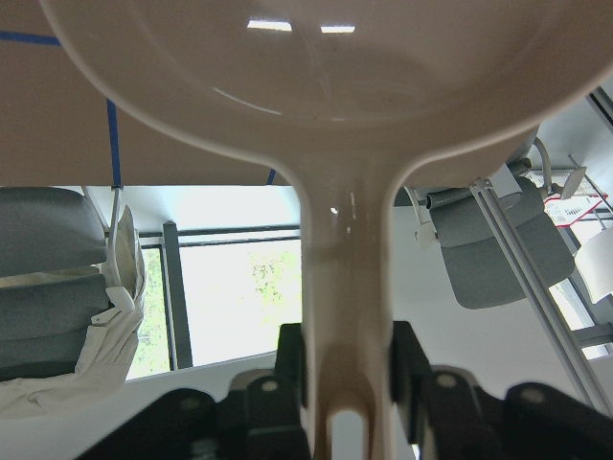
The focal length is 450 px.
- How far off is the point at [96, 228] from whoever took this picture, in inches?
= 58.8
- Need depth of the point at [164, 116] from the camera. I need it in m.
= 0.142
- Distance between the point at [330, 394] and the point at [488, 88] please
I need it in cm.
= 13.2
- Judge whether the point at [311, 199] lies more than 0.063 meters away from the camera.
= Yes
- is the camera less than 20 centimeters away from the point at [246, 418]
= Yes
